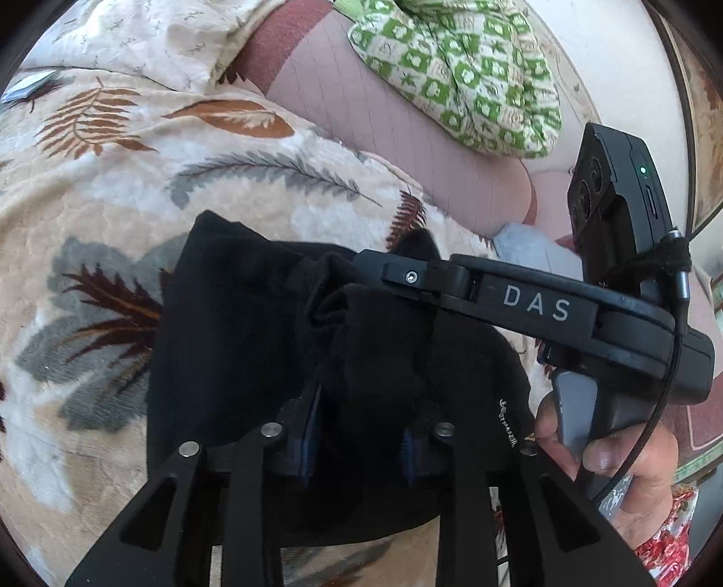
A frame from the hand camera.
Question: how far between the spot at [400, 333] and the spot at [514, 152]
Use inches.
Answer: around 17.3 in

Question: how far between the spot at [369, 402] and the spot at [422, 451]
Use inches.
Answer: around 1.2 in

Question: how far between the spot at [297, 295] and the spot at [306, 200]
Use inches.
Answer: around 6.0 in

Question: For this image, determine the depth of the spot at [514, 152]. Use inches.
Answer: around 14.2 in

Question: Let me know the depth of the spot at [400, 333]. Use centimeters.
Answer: around 10.5 cm

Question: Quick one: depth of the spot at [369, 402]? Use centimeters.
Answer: around 10.0 cm

